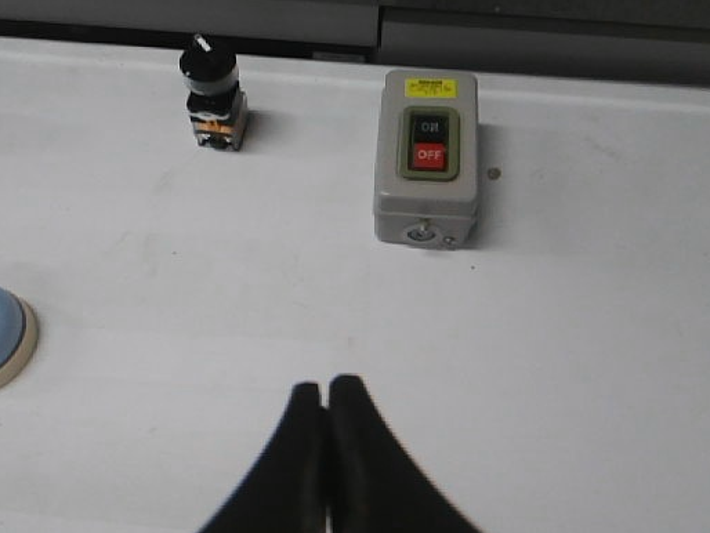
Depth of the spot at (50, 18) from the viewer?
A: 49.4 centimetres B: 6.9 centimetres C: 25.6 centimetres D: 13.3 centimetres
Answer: A: 49.4 centimetres
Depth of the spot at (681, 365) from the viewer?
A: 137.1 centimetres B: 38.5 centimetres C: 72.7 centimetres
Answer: B: 38.5 centimetres
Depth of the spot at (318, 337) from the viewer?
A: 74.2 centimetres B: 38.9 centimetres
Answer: B: 38.9 centimetres
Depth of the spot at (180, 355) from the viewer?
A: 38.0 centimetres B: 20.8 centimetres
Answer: A: 38.0 centimetres
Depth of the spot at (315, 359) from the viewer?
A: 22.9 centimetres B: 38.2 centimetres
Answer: B: 38.2 centimetres
